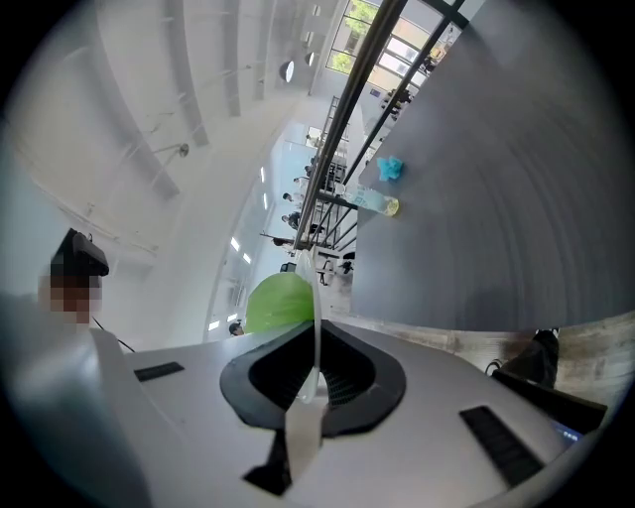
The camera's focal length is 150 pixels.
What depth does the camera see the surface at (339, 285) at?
roughly 2.832 meters
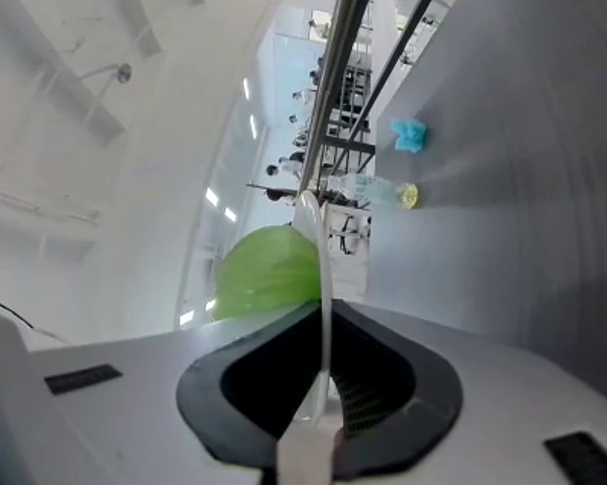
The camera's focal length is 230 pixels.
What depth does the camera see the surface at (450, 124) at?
roughly 0.372 meters
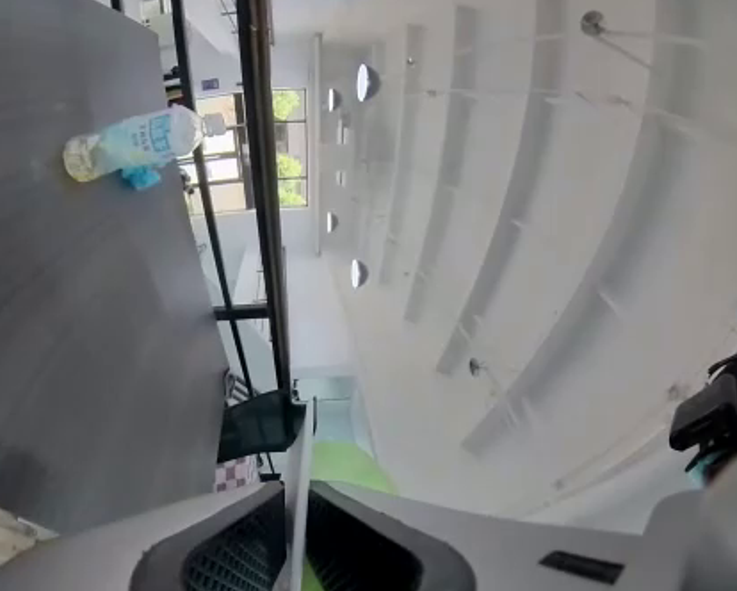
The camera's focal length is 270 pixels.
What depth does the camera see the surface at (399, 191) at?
roughly 5.492 meters
